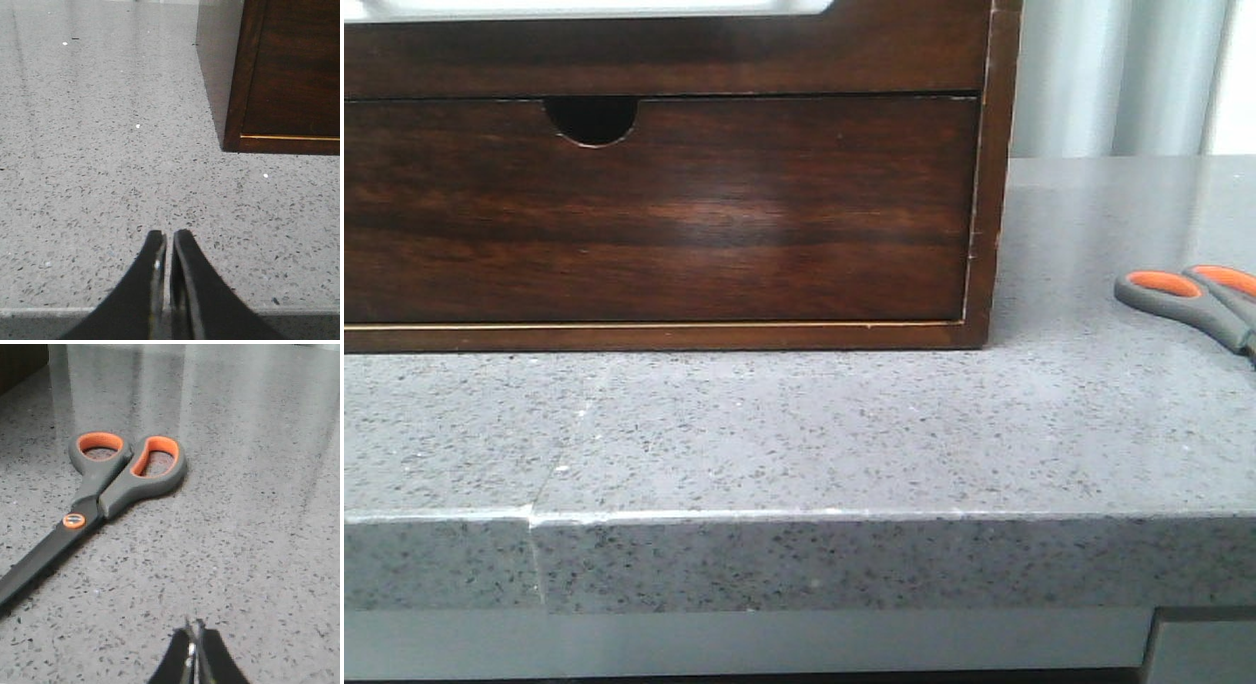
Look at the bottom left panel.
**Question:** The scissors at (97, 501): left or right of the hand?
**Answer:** left

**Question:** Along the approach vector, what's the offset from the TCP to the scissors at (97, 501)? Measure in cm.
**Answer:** 14.3 cm

